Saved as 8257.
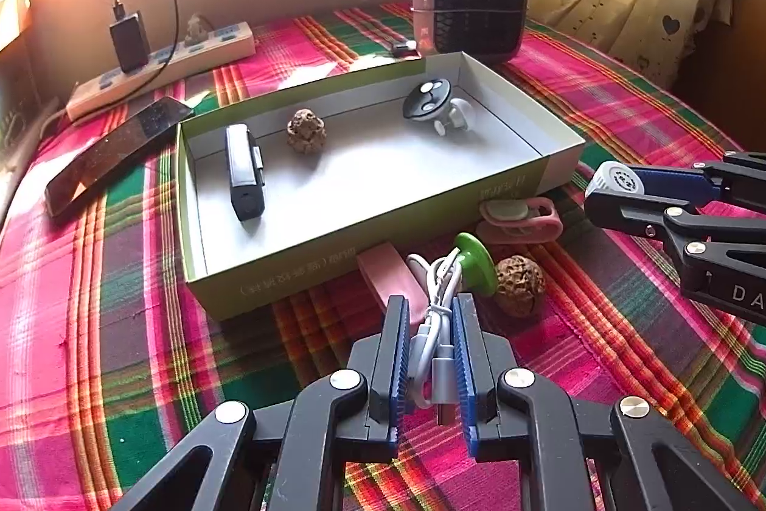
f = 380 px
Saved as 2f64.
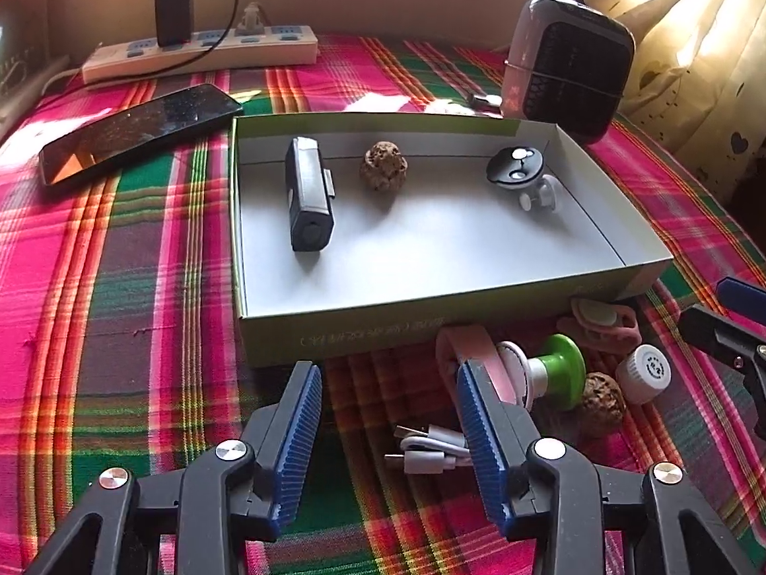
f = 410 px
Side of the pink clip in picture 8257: right.
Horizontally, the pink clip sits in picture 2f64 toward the right.
